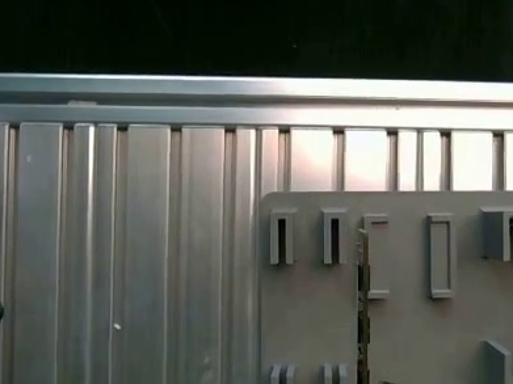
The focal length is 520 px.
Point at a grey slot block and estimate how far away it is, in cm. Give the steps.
Pixel: (441, 223)
Edge pixels: (441, 214), (443, 297)
Size in the image = √((443 − 441)² + (297 − 214)²) = 83 px
True size ≈ 5.8 cm
Distance from the camera = focal length × true size ÷ size in the image = 520 × 5.8 ÷ 83 = 36.3 cm
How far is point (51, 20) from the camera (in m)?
1.20
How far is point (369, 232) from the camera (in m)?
0.37
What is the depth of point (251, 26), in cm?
120.3
